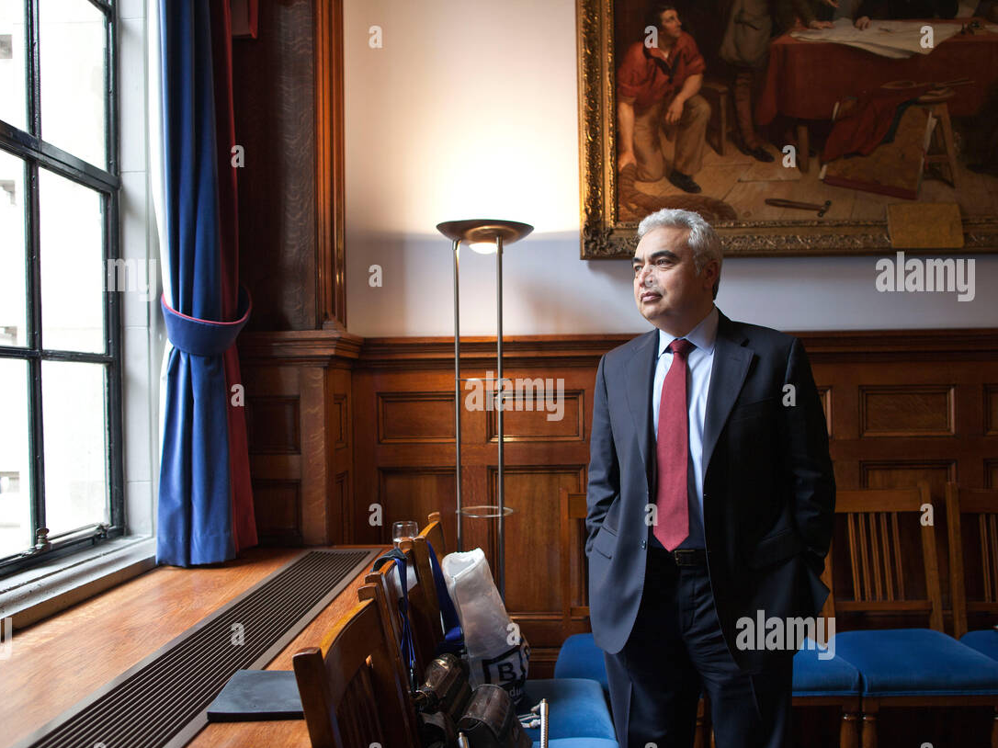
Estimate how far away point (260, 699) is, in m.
1.603
